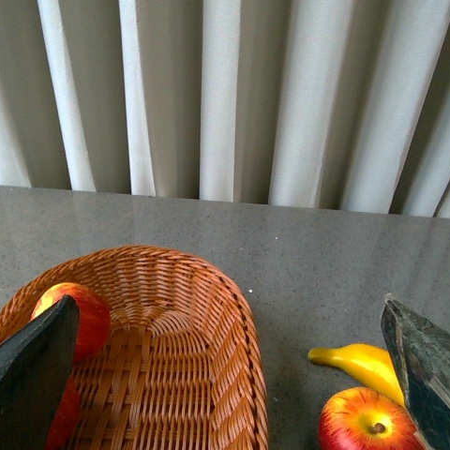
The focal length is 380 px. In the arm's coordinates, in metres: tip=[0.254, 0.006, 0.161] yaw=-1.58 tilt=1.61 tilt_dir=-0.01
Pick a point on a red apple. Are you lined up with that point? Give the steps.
Red apple: at (360, 419)
Where the gripper would land if it went straight down: below the image
Error right in the image ≈ 0.118 m
Error up in the image ≈ 0.095 m
Image right, in the arm's axes = (cos(yaw), sin(yaw)) = (cos(-1.58), sin(-1.58)) = (-0.009, -1.000)
Image up, in the arm's axes = (-sin(yaw), cos(yaw)) = (1.000, -0.009)
Move = error right · image right + error up · image up = 0.118 · (-0.009, -1.000) + 0.095 · (1.000, -0.009) = (0.094, -0.119) m
New position = tip + move = (0.254, 0.006) + (0.094, -0.119) = (0.348, -0.113) m
Length of the move = √(0.094² + (-0.119)²) = 0.152 m
Lined up (within 0.02 m)? 0.152 ≥ 0.02, so no
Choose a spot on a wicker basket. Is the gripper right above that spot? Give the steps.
Wicker basket: at (175, 380)
Where the gripper would land if it went straight down: below the image
Error right in the image ≈ -0.018 m
Error up in the image ≈ 0.161 m
Image right, in the arm's axes = (cos(yaw), sin(yaw)) = (cos(-1.58), sin(-1.58)) = (-0.009, -1.000)
Image up, in the arm's axes = (-sin(yaw), cos(yaw)) = (1.000, -0.009)
Move = error right · image right + error up · image up = -0.018 · (-0.009, -1.000) + 0.161 · (1.000, -0.009) = (0.161, 0.017) m
New position = tip + move = (0.254, 0.006) + (0.161, 0.017) = (0.415, 0.023) m
Length of the move = √(0.161² + 0.017²) = 0.162 m
Lined up (within 0.02 m)? 0.162 ≥ 0.02, so no
